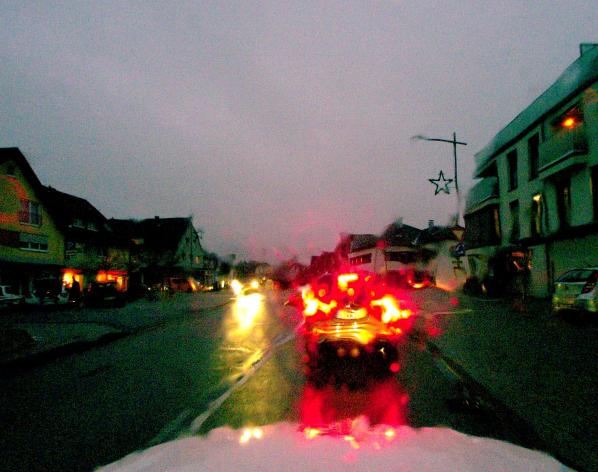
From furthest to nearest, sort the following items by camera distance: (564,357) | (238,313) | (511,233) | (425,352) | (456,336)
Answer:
1. (511,233)
2. (238,313)
3. (456,336)
4. (425,352)
5. (564,357)

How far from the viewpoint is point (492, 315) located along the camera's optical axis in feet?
40.2

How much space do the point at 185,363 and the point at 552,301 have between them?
9624 mm

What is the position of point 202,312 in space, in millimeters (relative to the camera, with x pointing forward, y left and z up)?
(17499, 4291, -3410)

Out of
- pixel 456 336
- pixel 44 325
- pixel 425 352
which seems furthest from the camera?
pixel 44 325

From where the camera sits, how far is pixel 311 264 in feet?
74.2

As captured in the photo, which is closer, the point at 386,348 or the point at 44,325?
the point at 386,348

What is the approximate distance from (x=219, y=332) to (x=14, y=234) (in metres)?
30.9

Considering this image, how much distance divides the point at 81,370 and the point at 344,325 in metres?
4.59

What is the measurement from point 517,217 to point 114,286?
23461 mm

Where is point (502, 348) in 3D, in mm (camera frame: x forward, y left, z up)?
(7321, -4024, -2186)

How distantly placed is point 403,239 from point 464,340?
61.0 metres

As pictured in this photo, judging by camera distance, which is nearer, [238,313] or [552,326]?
[552,326]

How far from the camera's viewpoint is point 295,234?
2249cm

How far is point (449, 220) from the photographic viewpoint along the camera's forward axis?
64.6 feet

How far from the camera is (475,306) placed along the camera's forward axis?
15.8 m

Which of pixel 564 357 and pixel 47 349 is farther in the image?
pixel 47 349

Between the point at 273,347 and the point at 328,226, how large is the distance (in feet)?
10.1

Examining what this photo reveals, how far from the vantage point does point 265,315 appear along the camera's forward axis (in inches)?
620

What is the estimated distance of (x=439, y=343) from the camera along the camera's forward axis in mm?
8445

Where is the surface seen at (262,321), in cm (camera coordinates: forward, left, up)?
(1351, 125, -298)

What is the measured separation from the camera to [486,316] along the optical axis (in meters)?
12.2

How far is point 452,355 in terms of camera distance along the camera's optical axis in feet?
23.2
